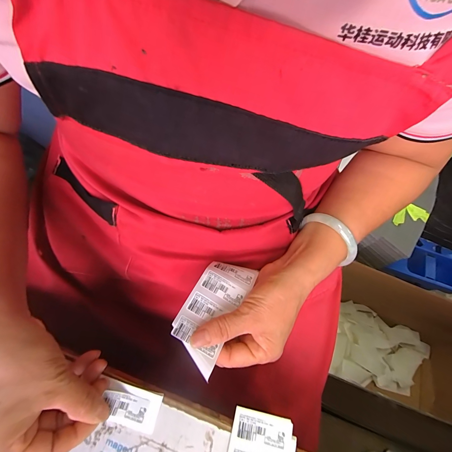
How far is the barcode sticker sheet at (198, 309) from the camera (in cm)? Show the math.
Opposite edges: (256, 270), (204, 379)
Physical size ~ 12.0 cm
Apparent size = sqrt((256 - 204)**2 + (379 - 270)**2) = 121 px
Focal length ~ 250 px
Depth = focal length * physical size / apparent size = 250 * 12.0 / 121 = 24.8 cm
